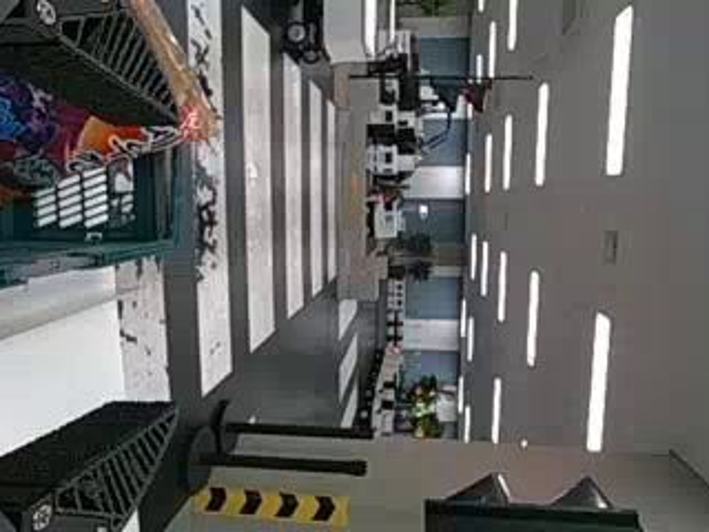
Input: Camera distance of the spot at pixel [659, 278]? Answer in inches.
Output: 121.6 in or so.
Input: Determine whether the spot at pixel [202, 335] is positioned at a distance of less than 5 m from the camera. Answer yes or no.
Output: Yes
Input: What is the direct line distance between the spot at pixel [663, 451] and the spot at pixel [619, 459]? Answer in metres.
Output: I'd say 0.400 m.
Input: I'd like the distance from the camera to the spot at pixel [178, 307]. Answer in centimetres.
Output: Roughly 227.9 cm.
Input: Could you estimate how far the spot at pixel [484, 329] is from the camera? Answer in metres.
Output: I'd estimate 10.356 m.
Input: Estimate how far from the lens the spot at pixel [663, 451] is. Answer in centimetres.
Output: 295.9 cm from the camera.
